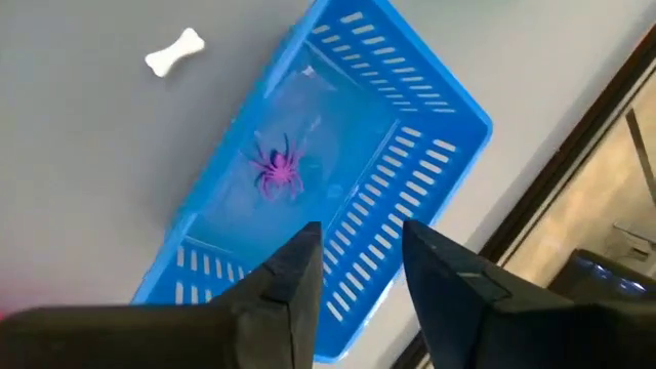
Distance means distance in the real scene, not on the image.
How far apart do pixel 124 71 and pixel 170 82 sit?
0.018 m

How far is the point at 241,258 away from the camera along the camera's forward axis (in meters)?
0.192

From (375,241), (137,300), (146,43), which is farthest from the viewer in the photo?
(375,241)

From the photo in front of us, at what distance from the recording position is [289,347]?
63 millimetres

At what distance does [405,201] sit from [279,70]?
0.348 feet

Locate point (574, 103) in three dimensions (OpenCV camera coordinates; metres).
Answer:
(0.215, -0.069, 0.288)

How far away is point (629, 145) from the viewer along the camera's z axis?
2.050 meters

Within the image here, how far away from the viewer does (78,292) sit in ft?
0.535

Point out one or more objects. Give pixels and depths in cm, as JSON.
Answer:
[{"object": "white bone", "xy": [175, 53], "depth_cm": 14.3}, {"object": "blue tray", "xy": [411, 175], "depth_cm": 19.0}]

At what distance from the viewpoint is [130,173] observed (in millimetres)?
155

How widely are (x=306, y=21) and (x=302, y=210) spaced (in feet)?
0.377

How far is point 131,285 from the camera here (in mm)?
174

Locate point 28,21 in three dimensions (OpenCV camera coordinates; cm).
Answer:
(-11.0, -6.0, 12.3)

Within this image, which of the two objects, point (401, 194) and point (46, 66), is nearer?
point (46, 66)

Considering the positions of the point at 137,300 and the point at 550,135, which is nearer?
the point at 137,300

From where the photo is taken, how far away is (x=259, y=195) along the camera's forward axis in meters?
0.186

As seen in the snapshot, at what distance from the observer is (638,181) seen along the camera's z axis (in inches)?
89.32

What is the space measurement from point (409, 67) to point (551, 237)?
7.642ft
